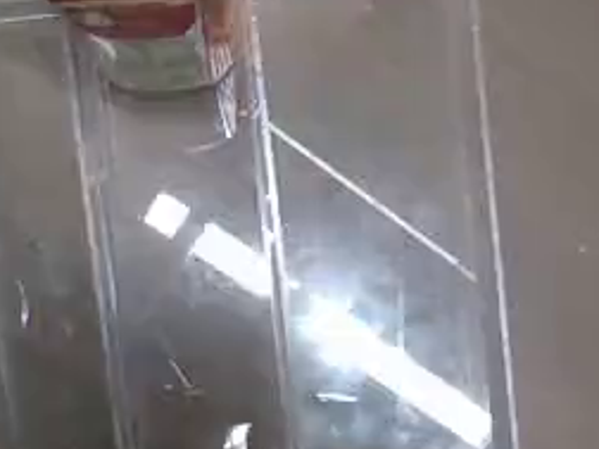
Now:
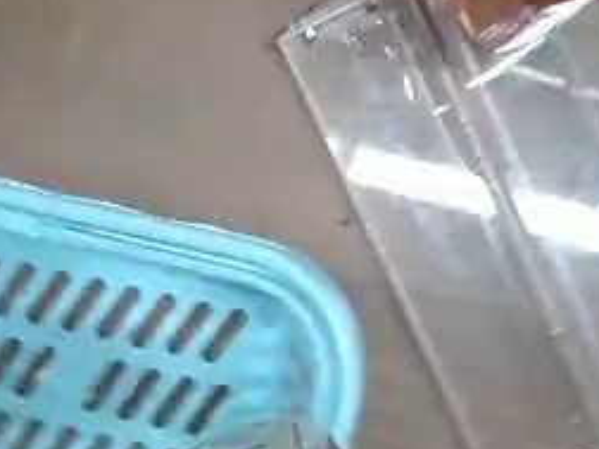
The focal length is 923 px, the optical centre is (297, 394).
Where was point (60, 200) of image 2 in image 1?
out of view
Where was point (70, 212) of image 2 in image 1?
out of view
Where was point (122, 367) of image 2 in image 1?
out of view
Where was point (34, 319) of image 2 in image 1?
out of view
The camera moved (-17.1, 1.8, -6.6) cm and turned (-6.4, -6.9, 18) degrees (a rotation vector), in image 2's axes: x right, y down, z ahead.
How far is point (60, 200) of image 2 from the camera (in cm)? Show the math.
Match in image 1: out of view, so can't triangulate
Depth: about 37.4 cm
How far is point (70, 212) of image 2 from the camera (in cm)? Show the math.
Match in image 1: out of view, so can't triangulate
Depth: about 37.4 cm
